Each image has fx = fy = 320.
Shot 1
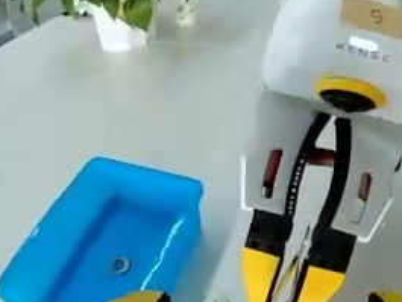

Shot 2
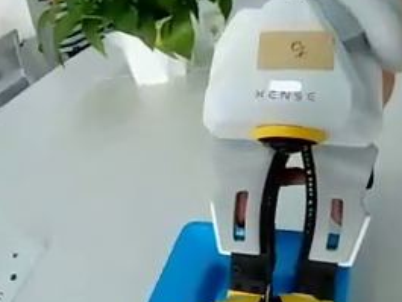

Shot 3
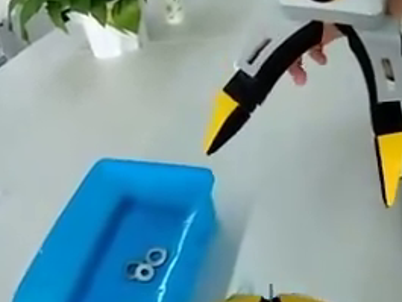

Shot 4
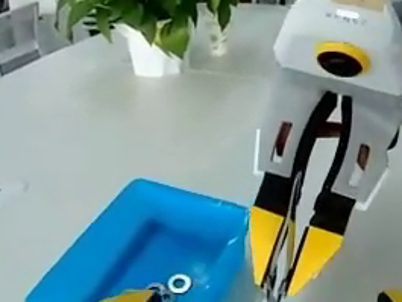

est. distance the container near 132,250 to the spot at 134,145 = 20.1 cm
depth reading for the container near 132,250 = 29.2 cm
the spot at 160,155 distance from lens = 43.3 cm
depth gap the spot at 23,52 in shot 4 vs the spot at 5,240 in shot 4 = 176.6 cm
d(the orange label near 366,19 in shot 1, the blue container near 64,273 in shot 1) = 29.3 cm
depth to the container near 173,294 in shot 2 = 21.0 cm
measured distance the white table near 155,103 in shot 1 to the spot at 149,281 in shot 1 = 31.7 cm
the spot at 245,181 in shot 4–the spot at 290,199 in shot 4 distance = 19.4 cm
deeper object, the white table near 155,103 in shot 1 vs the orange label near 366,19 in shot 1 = the white table
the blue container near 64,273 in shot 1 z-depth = 26.0 cm
